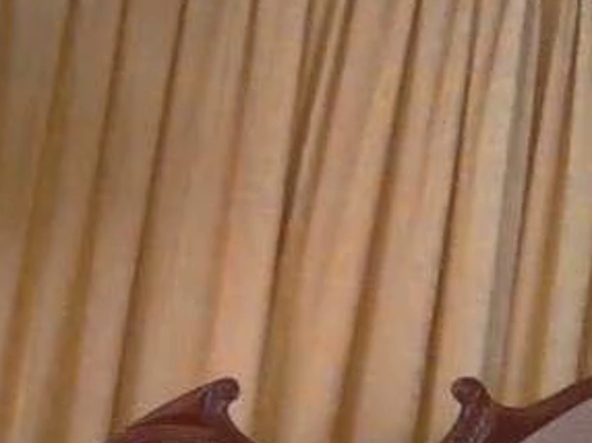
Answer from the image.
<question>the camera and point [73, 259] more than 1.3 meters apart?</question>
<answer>Yes</answer>
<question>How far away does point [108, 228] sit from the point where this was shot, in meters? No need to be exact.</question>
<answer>2.39</answer>
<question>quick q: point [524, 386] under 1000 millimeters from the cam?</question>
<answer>No</answer>
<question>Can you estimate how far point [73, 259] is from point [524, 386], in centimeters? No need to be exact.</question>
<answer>139</answer>
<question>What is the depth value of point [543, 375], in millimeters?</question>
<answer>2439</answer>
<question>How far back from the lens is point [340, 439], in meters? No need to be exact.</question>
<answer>2.36</answer>
